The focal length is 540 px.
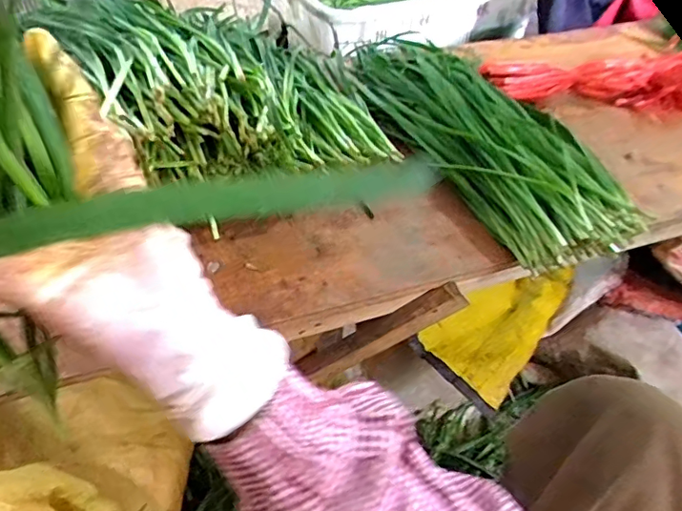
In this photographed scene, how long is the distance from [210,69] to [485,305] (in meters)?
0.545

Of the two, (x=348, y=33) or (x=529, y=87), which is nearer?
(x=529, y=87)

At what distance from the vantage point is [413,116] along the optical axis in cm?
66.1

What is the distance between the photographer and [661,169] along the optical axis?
0.674 metres

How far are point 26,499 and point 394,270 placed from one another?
0.374 metres

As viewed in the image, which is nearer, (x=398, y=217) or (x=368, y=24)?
(x=398, y=217)

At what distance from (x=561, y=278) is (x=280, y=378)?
0.720 metres

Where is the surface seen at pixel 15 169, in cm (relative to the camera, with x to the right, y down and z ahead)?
(-12.9, -3.4, 21.4)

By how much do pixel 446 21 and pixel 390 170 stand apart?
2.278ft

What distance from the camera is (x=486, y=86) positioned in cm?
67.1

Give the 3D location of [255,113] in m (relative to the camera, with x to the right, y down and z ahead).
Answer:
(-0.088, -0.145, 0.556)

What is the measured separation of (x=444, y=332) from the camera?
0.791 metres

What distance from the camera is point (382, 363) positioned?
0.860m

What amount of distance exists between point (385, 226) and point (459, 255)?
8.8 centimetres

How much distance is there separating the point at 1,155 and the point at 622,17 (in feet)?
4.098

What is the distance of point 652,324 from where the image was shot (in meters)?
0.885

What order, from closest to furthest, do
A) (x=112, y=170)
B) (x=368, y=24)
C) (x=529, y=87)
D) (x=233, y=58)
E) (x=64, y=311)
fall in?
1. (x=64, y=311)
2. (x=112, y=170)
3. (x=233, y=58)
4. (x=529, y=87)
5. (x=368, y=24)

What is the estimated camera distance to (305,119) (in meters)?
0.611

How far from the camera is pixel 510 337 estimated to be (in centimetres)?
80.2

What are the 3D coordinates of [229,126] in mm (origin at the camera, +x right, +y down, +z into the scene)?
(-106, -123, 517)

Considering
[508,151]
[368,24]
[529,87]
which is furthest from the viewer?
[368,24]

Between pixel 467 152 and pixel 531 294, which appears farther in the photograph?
pixel 531 294

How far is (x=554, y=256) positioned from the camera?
1.721 feet
